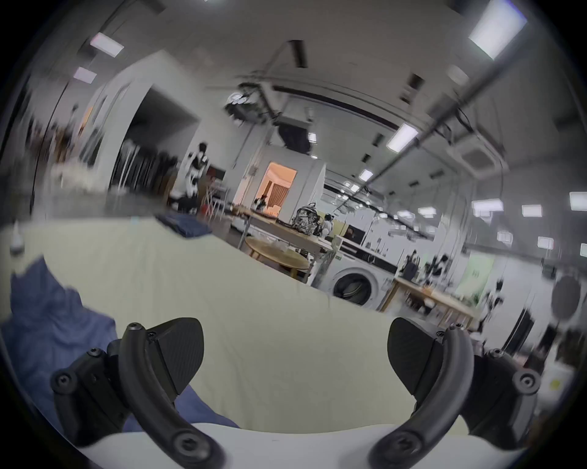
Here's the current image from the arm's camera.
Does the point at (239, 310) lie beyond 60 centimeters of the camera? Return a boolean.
false
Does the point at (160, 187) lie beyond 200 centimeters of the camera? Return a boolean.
true
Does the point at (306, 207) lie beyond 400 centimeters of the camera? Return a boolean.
false
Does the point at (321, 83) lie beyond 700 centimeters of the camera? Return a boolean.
false
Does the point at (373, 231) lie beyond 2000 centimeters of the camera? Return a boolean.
false
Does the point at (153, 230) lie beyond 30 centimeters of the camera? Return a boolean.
true
